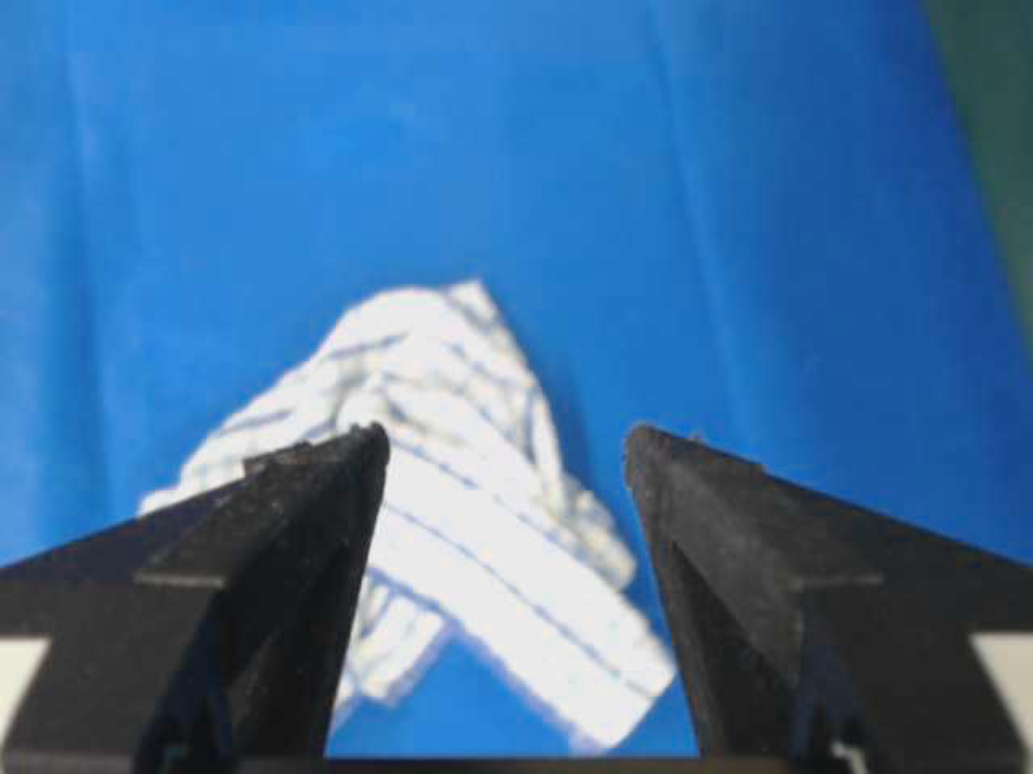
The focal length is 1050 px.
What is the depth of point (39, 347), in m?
0.444
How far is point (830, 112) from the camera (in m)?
0.530
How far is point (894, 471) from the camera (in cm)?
49.1
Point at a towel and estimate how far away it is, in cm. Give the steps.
Location: (470, 484)
Edges: (287, 372), (622, 739)
Size in pixels = √((622 - 287)² + (739 - 372)²) = 497 px
Actual size ≈ 21.1 cm
Distance = focal length · actual size / size in pixels = 1050 · 21.1 / 497 = 44.6 cm
